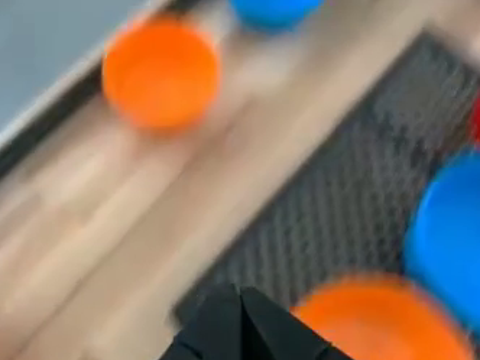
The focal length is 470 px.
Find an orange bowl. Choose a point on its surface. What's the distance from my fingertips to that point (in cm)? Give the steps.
Where the fingertips would meet: at (244, 305), depth ≈ 11.0 cm
Orange bowl: at (159, 61), depth ≈ 51.5 cm
Ahead = object depth - fingertip depth = 51.5 - 11.0 = 40.5 cm
Right of the fingertips ≈ -5.5 cm
Down from the fingertips ≈ -19.8 cm
Distance = √(ahead² + right² + down²) = √(40.5² + (-5.5)² + (-19.8)²) = 45.4 cm
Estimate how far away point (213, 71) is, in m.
0.49
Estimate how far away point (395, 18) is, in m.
0.55
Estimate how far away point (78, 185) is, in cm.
48.0
